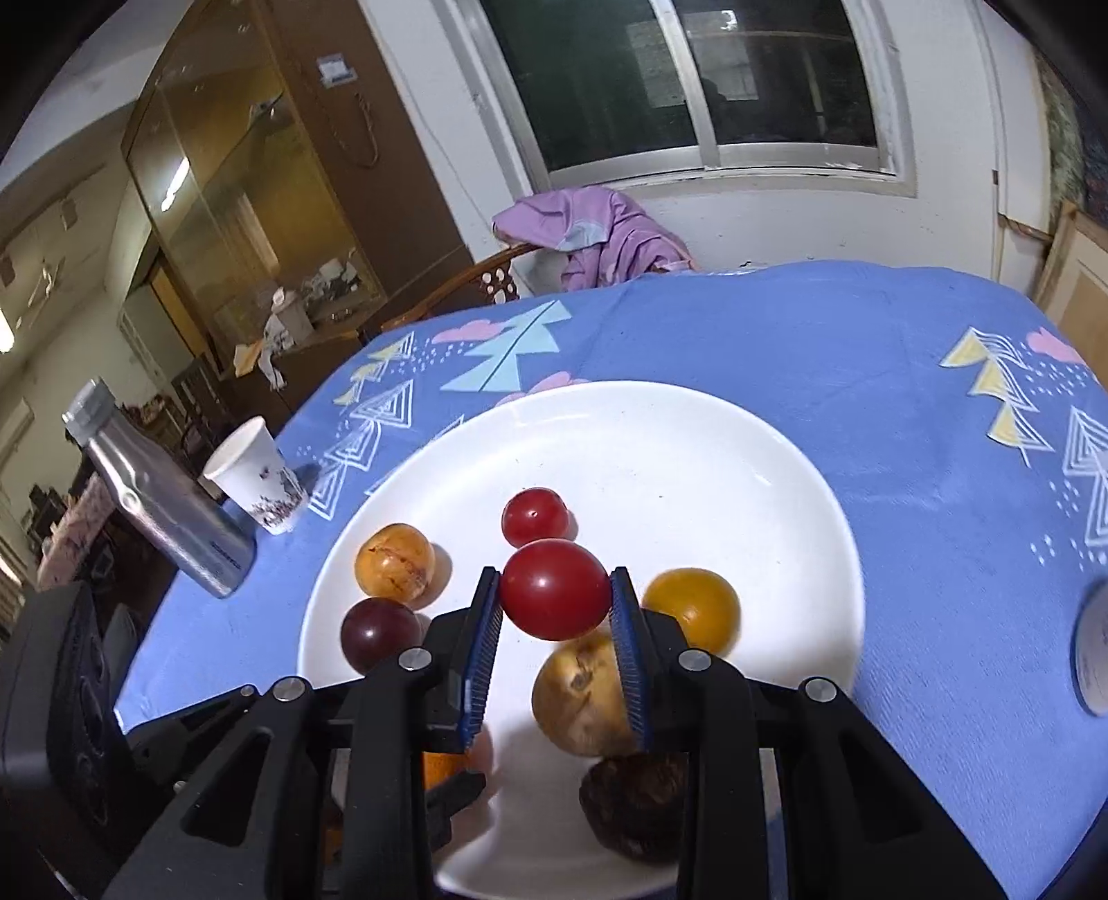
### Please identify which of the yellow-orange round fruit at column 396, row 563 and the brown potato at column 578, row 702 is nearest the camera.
The brown potato

